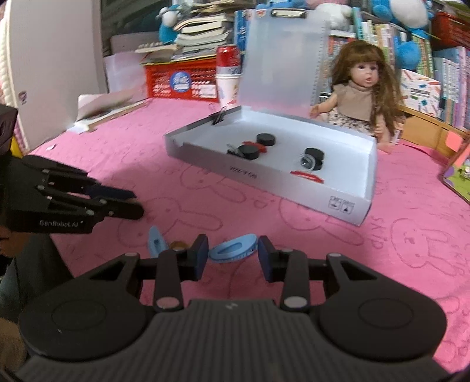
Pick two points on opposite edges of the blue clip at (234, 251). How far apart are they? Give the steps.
Actual size ≈ 1.4 cm
Edge pixels: (230, 240), (237, 260)
Size in pixels = √((237 − 230)² + (260 − 240)²) = 21 px
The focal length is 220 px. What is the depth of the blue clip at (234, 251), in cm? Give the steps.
Distance from the camera = focal length × actual size / size in pixels = 220 × 1.4 / 21 = 14.7 cm
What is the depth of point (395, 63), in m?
0.376
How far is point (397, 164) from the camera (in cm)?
32.9
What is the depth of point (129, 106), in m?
0.627
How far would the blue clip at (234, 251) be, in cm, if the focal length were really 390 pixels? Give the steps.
Distance from the camera = focal length × actual size / size in pixels = 390 × 1.4 / 21 = 26.0 cm
